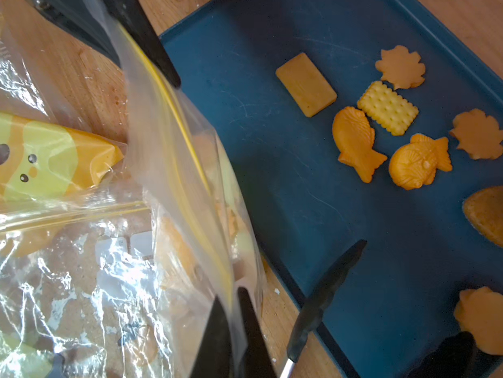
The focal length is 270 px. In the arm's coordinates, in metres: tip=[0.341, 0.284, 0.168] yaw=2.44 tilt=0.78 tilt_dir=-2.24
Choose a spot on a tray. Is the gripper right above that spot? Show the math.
Tray: pixel (273, 184)
Where the gripper would land: (238, 268)
Gap right in the image ~ 0.032 m
Gap up in the image ~ 0.068 m
Image right, in the arm's axes = (cos(yaw), sin(yaw)) = (cos(2.44), sin(2.44)) = (-0.764, 0.645)
Image up, in the arm's axes = (-sin(yaw), cos(yaw)) = (-0.645, -0.764)
Move = gap right * image right + gap up * image up = 0.032 * (-0.764, 0.645) + 0.068 * (-0.645, -0.764) = (-0.068, -0.031) m
Goal = tip + move = (0.341, 0.284) + (-0.068, -0.031) = (0.273, 0.253) m
Length of the move = sqrt((-0.068)**2 + (-0.031)**2) = 0.075 m
Lined up (within 0.02 m)? 0.075 >= 0.02, so no
